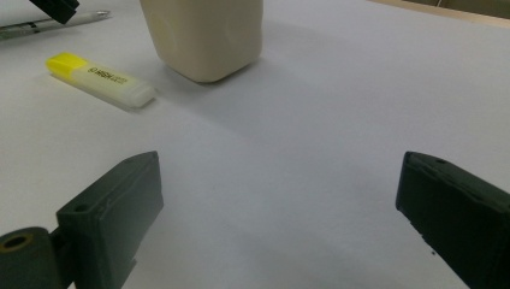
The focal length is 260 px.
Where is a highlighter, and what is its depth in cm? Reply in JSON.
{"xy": [120, 89], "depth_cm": 20.2}
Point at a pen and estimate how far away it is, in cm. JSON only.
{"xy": [27, 28], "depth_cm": 31.4}
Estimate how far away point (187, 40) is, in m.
0.192
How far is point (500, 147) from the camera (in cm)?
16.9
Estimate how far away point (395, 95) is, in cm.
21.0
